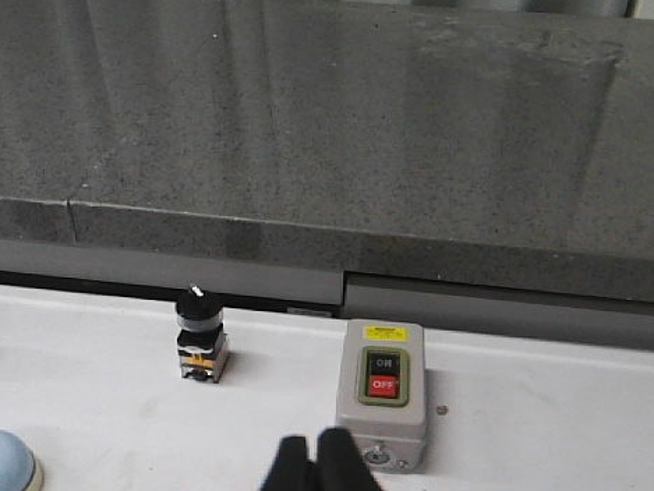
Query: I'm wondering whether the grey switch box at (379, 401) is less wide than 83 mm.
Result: Yes
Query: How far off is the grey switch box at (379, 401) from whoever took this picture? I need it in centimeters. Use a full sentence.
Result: The distance between the lens and the grey switch box at (379, 401) is 44.6 cm.
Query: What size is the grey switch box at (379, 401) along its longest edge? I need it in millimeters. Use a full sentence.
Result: In the real world, the longest dimension of the grey switch box at (379, 401) is about 107 mm.
